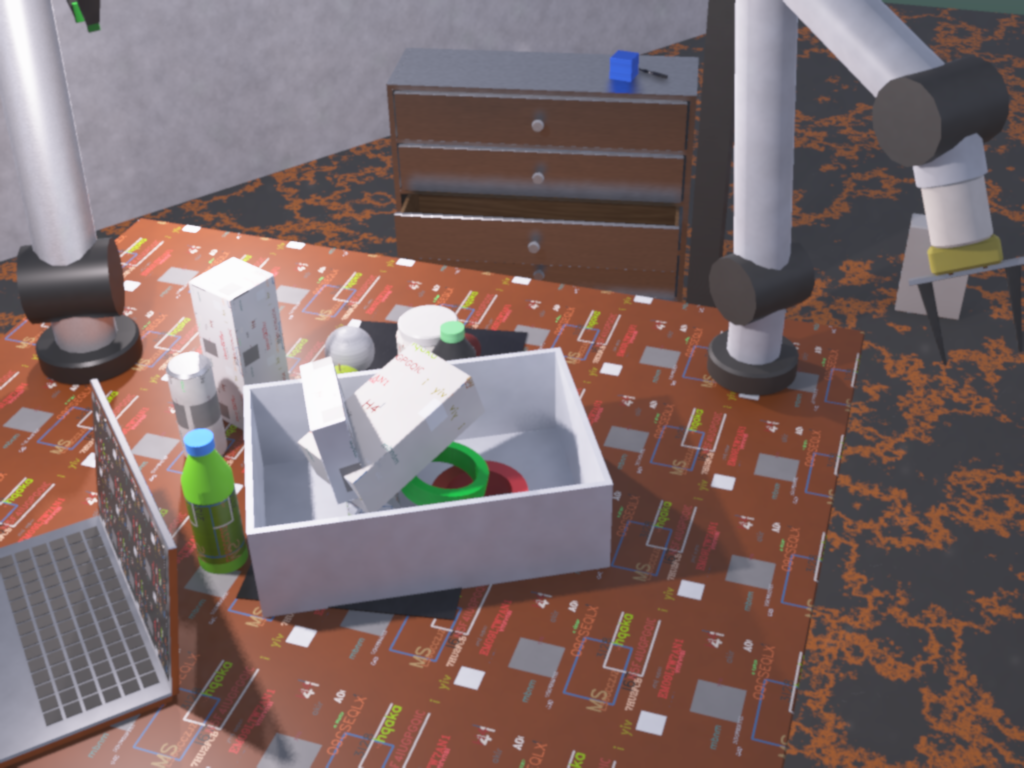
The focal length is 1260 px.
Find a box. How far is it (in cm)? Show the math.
Location: (239, 331)
Endpoints: (202, 351), (282, 335)
Size in the image = √((282 − 202)² + (351 − 335)²) = 82 px
True size ≈ 10.1 cm
Depth = focal length × true size ÷ size in the image = 1260 × 10.1 ÷ 82 = 155.2 cm
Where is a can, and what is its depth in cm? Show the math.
Location: (195, 397)
Endpoints: (175, 409), (218, 401)
Size in the image = √((218 − 175)² + (409 − 401)²) = 44 px
True size ≈ 5.1 cm
Depth = focal length × true size ÷ size in the image = 1260 × 5.1 ÷ 44 = 146.0 cm
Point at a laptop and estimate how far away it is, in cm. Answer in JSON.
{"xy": [89, 611], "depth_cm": 133.4}
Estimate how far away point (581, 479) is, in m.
1.456
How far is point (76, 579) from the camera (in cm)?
137.2
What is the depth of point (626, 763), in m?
1.179
